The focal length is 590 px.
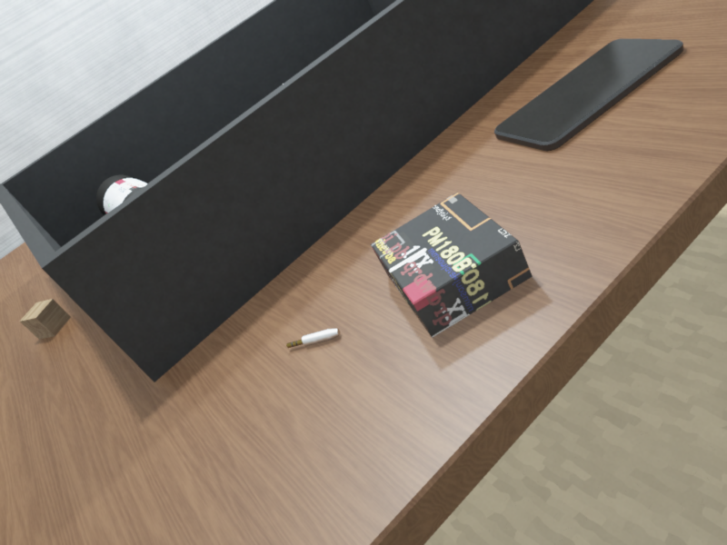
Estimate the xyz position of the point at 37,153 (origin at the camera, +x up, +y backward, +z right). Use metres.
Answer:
(0.189, -0.941, -0.516)

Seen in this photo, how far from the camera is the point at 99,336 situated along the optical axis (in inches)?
22.02

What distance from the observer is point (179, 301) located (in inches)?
17.77

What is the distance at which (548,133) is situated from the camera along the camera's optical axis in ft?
1.499

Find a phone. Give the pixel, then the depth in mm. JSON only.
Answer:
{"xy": [587, 92], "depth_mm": 478}

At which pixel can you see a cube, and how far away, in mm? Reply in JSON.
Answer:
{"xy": [45, 319], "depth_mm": 600}

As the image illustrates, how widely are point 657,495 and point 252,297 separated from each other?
2.277ft

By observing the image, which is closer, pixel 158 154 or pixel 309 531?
pixel 309 531

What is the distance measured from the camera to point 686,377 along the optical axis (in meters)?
0.966

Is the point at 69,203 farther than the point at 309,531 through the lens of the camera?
Yes

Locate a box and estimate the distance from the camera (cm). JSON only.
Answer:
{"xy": [451, 262], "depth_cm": 35.2}

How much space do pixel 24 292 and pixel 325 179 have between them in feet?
1.571

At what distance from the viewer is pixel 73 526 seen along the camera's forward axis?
37.2 centimetres

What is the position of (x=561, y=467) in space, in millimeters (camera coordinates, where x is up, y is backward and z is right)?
(-310, -946, 314)

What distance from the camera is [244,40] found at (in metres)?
0.823

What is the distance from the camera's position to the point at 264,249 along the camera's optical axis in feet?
1.583

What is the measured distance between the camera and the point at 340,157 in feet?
1.650

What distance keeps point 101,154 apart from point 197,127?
0.131 metres

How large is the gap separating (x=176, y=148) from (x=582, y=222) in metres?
0.597

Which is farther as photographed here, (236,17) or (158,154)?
(236,17)

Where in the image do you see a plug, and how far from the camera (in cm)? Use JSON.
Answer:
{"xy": [315, 338], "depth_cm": 39.6}
